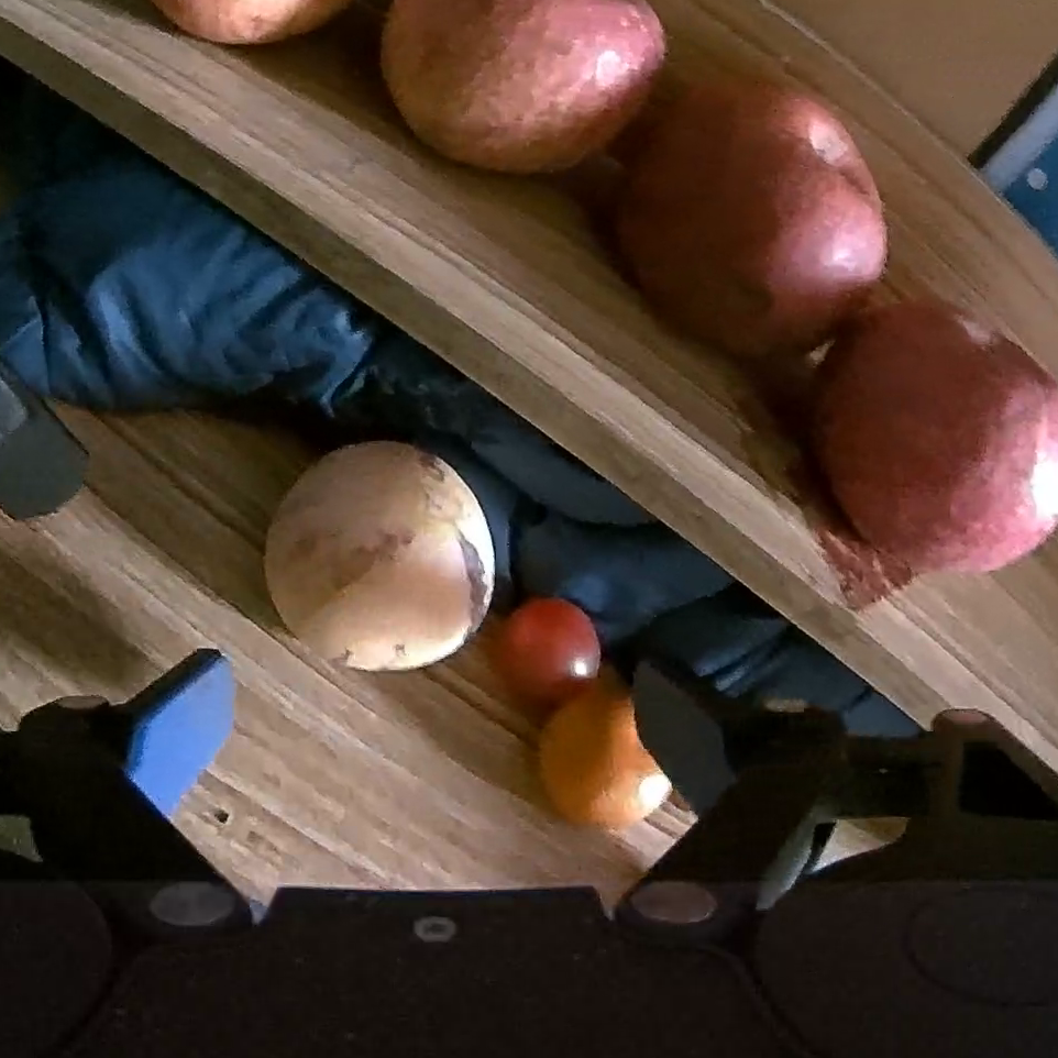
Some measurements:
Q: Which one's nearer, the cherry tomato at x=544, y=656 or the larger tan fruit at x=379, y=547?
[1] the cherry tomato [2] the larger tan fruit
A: [2]
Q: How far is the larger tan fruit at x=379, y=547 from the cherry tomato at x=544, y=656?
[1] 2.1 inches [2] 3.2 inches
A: [1]
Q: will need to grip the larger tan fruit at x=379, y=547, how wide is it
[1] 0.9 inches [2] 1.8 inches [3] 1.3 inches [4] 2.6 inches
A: [2]
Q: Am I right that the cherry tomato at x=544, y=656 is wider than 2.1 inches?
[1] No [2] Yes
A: [1]
